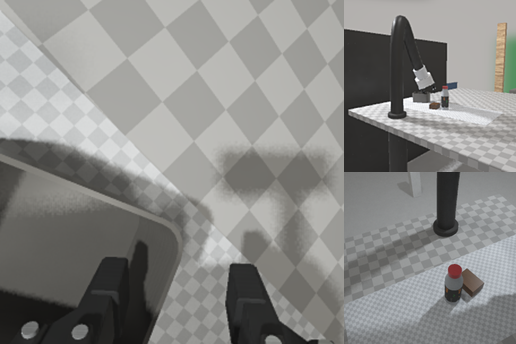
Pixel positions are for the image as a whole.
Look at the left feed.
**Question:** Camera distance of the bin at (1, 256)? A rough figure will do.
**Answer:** Roughly 14 cm from the viewpoint.

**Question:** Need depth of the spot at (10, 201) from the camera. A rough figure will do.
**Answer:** The camera is 14 cm from the spot at (10, 201).

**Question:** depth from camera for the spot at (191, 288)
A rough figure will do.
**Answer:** The spot at (191, 288) sits about 18 cm away.

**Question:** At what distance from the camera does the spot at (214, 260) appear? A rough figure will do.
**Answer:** 19 cm from the camera.

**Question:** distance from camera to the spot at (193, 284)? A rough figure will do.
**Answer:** 18 cm, roughly.

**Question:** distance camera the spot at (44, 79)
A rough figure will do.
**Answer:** Around 15 cm.

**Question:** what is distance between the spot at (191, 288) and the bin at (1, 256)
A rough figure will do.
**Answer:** About 11 cm.

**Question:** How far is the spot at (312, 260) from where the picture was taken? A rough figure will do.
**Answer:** It's roughly 22 cm from the lens.

